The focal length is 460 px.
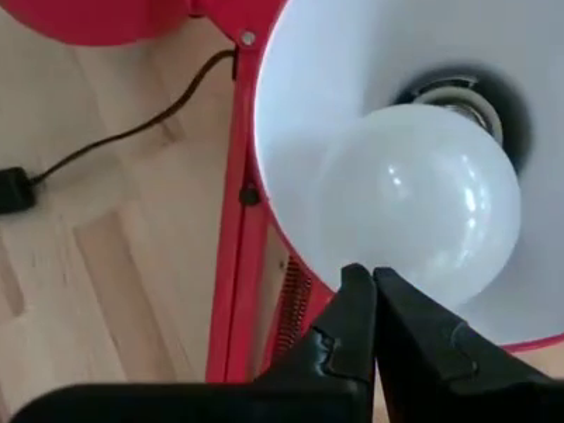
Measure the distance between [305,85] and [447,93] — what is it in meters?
0.057

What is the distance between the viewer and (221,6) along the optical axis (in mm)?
215

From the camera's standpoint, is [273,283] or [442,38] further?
[273,283]

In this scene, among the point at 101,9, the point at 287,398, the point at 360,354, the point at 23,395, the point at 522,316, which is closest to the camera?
the point at 287,398

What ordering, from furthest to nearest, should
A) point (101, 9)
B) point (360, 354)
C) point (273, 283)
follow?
1. point (273, 283)
2. point (101, 9)
3. point (360, 354)

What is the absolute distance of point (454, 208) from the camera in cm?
13.3

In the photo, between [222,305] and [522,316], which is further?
[222,305]

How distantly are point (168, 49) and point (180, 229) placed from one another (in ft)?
0.354

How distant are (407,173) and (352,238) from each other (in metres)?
0.025

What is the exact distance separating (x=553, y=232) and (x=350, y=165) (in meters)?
0.073

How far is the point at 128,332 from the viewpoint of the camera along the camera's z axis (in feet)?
0.895

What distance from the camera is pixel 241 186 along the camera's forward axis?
21.7 centimetres

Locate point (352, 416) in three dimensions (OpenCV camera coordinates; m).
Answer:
(0.006, 0.016, 0.035)

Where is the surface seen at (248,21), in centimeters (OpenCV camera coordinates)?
(-1.5, -8.7, 21.0)

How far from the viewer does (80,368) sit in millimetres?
278

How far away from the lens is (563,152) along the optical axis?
148 mm

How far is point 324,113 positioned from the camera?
0.473ft

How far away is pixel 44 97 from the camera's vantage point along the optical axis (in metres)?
0.296

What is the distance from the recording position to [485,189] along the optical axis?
0.134m

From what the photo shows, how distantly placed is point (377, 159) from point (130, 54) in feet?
0.679

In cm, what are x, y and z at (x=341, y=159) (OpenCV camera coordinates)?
(1.8, -1.6, 13.8)

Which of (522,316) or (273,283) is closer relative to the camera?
(522,316)

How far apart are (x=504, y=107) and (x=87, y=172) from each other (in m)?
0.234
